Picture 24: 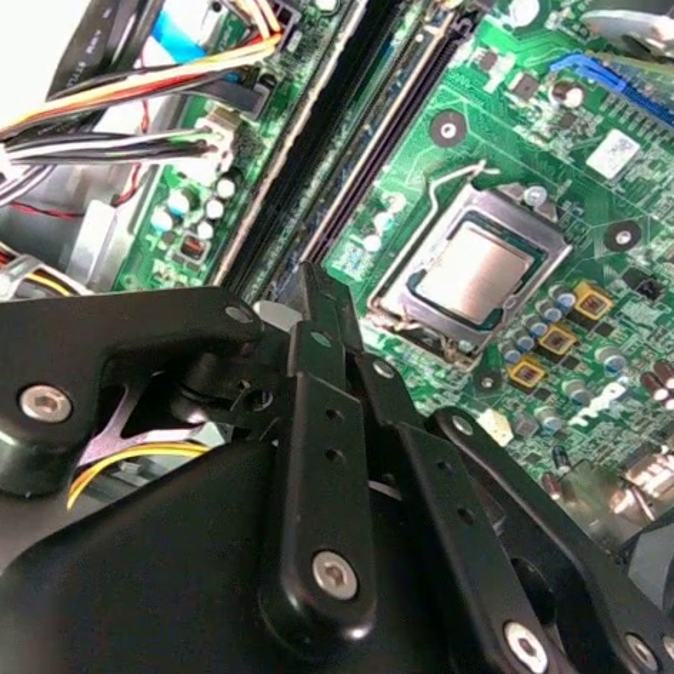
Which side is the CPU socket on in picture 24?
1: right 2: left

1

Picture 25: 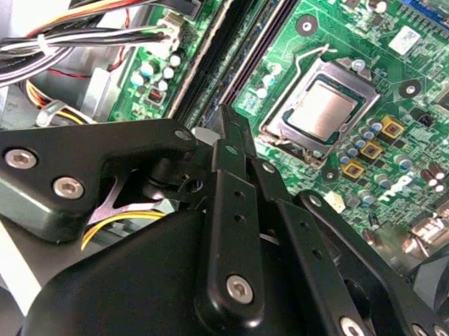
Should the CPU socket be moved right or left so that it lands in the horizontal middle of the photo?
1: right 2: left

2

